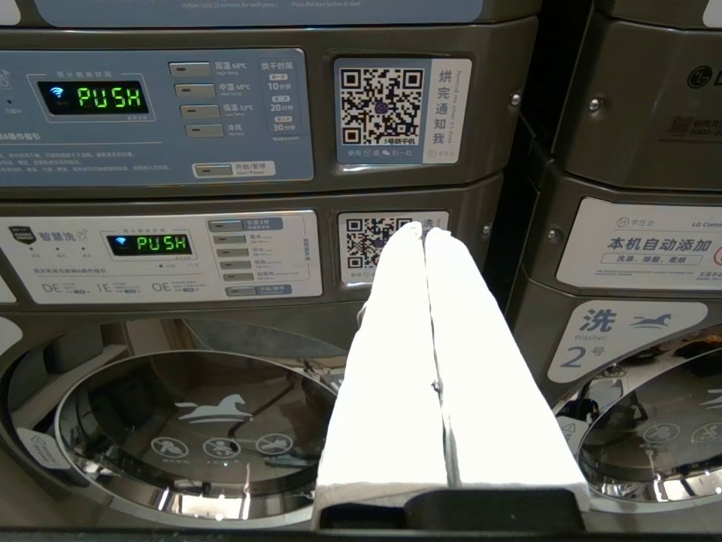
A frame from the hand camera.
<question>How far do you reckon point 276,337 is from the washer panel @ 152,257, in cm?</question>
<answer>16.2</answer>
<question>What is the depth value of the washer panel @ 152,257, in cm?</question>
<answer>45.3</answer>
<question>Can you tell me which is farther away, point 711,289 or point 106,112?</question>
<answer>point 711,289</answer>
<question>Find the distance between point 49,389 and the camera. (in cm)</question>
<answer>62.9</answer>
